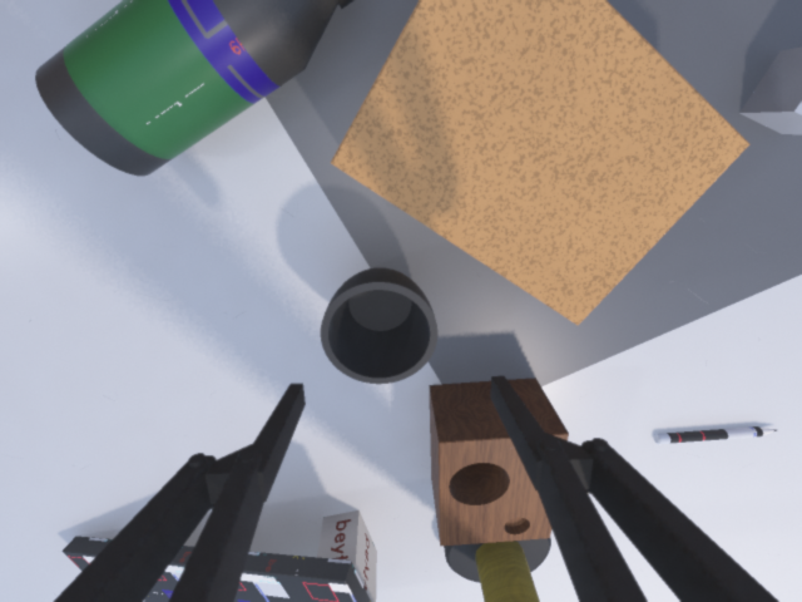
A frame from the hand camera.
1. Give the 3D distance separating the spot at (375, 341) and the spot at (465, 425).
74 mm
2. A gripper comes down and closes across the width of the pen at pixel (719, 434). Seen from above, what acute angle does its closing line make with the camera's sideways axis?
89 deg
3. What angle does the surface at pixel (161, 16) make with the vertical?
73 deg
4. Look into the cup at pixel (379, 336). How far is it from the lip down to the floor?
39 mm
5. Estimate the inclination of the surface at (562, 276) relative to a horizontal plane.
0 deg
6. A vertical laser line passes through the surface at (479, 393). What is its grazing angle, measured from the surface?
0 deg
